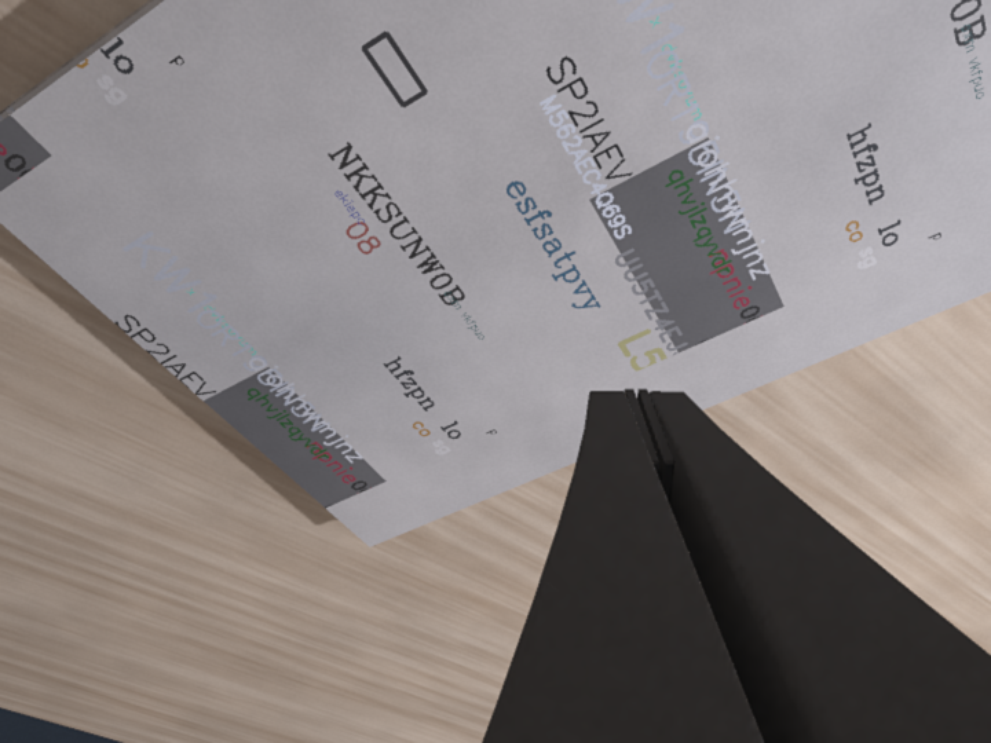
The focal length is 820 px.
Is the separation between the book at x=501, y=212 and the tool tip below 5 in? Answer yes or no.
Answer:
Yes
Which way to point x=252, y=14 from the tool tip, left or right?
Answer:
Left
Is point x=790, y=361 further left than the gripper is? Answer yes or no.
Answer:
No
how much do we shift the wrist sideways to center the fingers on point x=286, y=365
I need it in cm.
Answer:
Left by 7.8 cm
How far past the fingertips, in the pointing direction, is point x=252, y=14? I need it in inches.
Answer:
About 2.3 in
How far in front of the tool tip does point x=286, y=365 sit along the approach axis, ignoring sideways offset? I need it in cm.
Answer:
About 8.3 cm
